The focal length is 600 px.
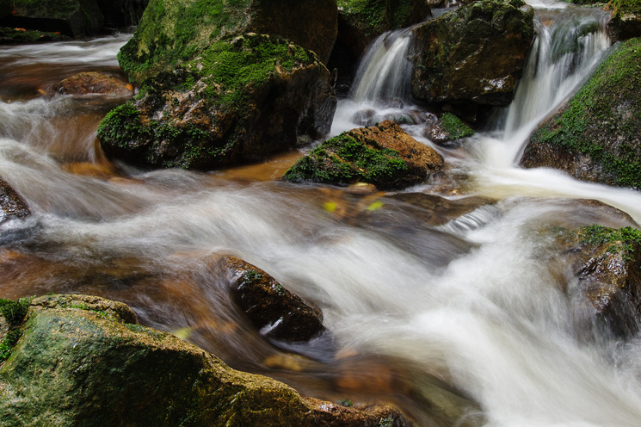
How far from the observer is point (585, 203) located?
4637 mm

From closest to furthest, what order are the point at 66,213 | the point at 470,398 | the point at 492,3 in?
the point at 470,398 → the point at 66,213 → the point at 492,3

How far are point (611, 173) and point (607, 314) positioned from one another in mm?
2644

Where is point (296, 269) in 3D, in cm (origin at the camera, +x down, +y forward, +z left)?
(38, 422, 14)

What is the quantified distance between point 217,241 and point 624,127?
4.05 meters

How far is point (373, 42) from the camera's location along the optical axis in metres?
8.14

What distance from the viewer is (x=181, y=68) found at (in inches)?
234

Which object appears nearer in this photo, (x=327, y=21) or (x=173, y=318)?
(x=173, y=318)

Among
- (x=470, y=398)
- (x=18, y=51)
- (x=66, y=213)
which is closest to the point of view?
(x=470, y=398)

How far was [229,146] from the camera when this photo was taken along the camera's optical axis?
5791mm

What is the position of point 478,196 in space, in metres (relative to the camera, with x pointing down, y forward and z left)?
(-0.16, 5.52, -1.50)

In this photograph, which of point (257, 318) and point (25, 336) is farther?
point (257, 318)

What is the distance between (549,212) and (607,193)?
4.13 feet

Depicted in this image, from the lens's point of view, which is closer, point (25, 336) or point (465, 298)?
point (25, 336)

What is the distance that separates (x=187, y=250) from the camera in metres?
4.13

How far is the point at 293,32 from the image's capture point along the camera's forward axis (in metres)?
6.62

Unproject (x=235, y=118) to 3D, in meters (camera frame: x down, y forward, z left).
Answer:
(-0.91, 5.77, 0.77)

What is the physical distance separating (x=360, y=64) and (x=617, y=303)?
5.52 m

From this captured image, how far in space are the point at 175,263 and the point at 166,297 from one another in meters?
0.50

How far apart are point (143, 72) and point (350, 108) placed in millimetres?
2542

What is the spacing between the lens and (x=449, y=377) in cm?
317

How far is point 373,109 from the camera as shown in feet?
25.0

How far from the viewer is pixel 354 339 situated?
3.42 meters
